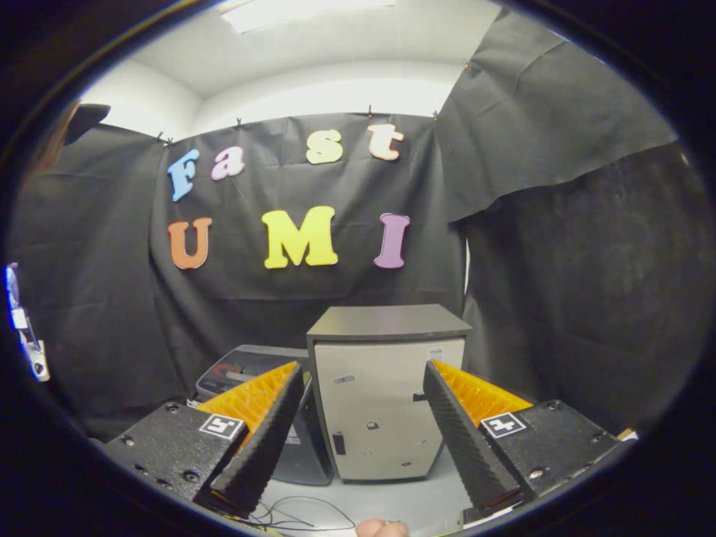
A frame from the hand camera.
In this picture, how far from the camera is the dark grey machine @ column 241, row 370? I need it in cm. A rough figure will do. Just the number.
71
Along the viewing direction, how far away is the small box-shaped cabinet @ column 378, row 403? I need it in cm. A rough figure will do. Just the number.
55
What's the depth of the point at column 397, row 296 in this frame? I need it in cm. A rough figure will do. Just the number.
118
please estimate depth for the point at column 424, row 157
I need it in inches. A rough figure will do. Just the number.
46
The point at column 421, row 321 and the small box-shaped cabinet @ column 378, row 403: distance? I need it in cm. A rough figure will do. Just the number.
29
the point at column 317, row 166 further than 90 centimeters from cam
Yes
